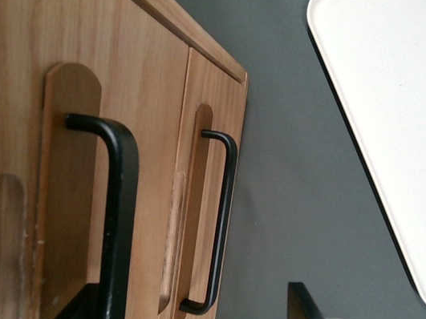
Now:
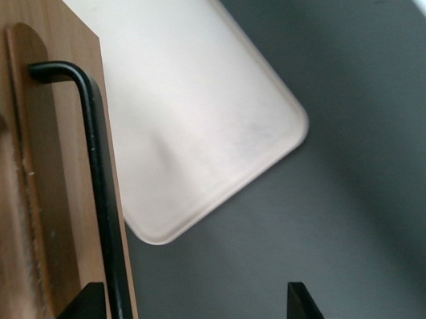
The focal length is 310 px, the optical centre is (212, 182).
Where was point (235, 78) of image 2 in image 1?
out of view
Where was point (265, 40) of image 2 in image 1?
out of view
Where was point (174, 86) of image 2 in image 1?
out of view
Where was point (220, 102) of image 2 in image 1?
out of view
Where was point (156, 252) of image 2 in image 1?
out of view
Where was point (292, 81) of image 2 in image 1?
out of view
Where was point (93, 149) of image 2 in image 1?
moved
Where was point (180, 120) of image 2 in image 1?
out of view
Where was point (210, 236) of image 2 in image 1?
out of view
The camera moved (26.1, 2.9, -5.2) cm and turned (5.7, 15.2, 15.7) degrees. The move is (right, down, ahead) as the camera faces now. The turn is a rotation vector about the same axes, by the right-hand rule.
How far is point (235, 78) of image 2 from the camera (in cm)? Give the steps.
Same point in image 1: out of view, so can't triangulate
Depth by eye ~ 41.0 cm
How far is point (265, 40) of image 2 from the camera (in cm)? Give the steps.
Same point in image 1: out of view, so can't triangulate
Depth by eye ~ 40.5 cm
